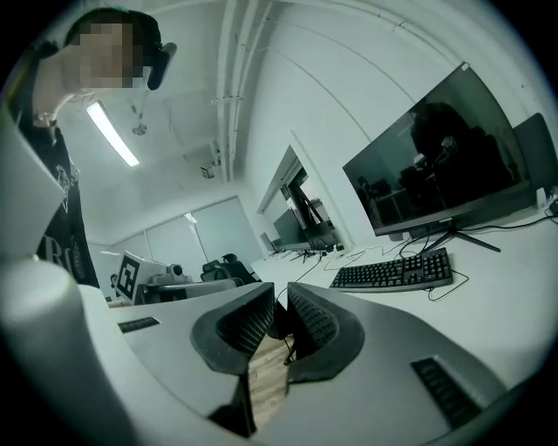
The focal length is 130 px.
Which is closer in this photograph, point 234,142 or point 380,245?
point 380,245

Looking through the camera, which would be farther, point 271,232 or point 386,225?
point 271,232

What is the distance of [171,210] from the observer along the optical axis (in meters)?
2.676

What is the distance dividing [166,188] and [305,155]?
3509mm

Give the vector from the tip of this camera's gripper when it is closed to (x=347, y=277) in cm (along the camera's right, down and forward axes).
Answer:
(29.1, 19.1, 38.3)

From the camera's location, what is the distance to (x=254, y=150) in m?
2.023

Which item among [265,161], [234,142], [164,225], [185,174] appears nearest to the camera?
[265,161]

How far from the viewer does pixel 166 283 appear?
146 millimetres

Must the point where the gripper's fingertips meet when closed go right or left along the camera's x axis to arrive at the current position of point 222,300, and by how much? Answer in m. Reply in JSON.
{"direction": "left", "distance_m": 0.028}

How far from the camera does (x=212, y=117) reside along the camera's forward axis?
2.075m

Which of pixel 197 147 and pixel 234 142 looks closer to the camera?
pixel 234 142

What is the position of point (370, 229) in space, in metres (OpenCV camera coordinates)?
(0.606, 0.071, 0.781)

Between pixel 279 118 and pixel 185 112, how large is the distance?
2.005 m

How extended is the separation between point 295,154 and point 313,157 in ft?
1.461

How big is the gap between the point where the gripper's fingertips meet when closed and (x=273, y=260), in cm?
194.9

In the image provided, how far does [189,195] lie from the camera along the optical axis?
2.886 m

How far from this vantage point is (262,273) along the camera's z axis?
1.459 metres

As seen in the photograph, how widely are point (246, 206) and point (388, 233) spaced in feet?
10.063

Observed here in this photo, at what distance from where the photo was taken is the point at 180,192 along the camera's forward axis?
282.8cm

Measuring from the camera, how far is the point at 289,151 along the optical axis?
4.261ft

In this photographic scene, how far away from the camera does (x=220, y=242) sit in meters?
2.884

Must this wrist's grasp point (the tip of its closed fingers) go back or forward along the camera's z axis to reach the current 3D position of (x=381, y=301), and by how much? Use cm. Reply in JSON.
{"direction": "forward", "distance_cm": 18.8}

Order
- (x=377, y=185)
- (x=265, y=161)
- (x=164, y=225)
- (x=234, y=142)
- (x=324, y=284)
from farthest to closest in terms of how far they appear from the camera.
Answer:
(x=164, y=225) → (x=234, y=142) → (x=265, y=161) → (x=324, y=284) → (x=377, y=185)

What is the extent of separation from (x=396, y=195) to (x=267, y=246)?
8.202 ft

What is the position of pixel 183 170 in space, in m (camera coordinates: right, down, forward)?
(-2.522, -1.285, 2.929)

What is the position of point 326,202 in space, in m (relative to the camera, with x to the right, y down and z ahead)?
(0.387, -0.135, 1.044)

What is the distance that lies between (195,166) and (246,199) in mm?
1649
